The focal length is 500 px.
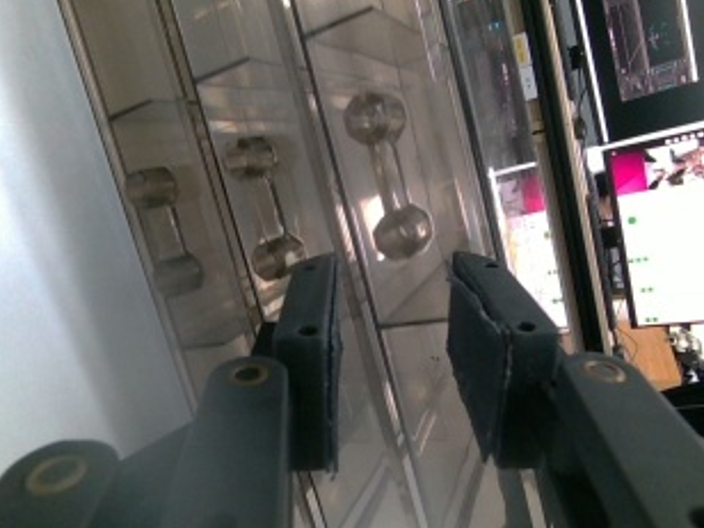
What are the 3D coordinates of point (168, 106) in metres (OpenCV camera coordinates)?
(-0.049, -0.042, 0.131)

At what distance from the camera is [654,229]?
5.052 feet

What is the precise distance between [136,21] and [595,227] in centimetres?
156.0

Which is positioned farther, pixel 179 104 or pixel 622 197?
pixel 622 197

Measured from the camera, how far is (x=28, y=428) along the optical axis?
0.380 ft

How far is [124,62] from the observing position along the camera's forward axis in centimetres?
13.3

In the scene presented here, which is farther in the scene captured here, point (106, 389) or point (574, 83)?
point (574, 83)

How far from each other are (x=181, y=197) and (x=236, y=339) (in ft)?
0.14

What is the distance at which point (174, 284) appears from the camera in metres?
0.14

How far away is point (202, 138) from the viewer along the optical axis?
12.9 cm

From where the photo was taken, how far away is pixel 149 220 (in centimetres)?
13.3

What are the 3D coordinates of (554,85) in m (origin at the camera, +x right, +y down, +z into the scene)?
(0.515, -0.454, 1.258)

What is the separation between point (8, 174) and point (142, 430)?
7.7 centimetres

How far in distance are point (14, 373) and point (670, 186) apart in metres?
1.75

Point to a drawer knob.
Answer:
(389, 181)

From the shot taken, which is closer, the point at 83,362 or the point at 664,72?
the point at 83,362

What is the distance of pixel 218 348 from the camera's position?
0.473ft

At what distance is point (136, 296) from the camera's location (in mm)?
147
